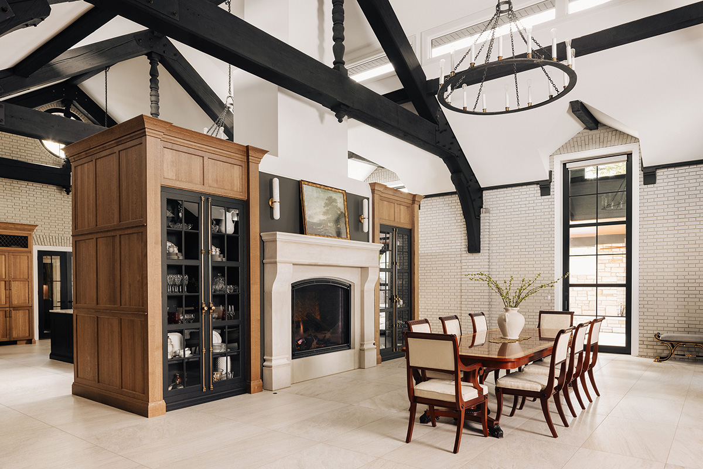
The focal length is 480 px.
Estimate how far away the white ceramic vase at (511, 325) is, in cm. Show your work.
Edge pixels: (511, 307), (511, 339)
Actual size ≈ 33.8 cm
Apparent size = 339 − 307 = 32 px
Depth = focal length × actual size / apparent size = 480 × 33.8 / 32 = 507.0 cm
